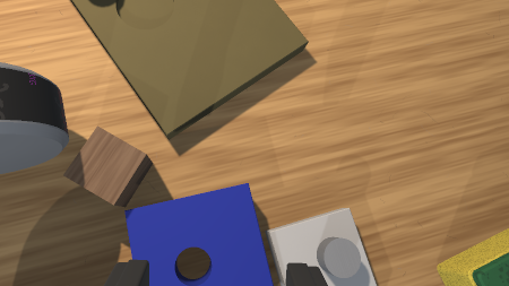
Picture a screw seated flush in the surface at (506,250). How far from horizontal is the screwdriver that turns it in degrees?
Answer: 1
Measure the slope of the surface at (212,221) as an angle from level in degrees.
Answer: 0
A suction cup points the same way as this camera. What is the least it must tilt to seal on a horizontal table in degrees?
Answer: 16
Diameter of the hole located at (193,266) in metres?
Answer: 0.020
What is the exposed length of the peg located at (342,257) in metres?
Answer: 0.012
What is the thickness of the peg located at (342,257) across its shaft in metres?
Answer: 0.021
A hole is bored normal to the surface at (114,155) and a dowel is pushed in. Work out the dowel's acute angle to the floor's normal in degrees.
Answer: 0
